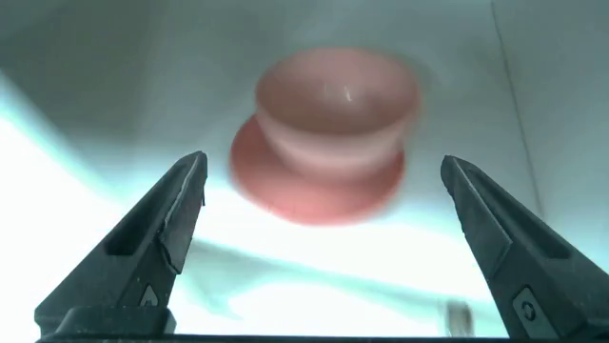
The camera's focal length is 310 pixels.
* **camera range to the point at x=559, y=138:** 0.289 m
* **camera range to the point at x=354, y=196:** 0.306 m
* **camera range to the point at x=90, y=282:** 0.069 m
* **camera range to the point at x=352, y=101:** 0.349 m
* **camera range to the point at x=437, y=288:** 0.279 m
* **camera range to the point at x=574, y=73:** 0.284 m
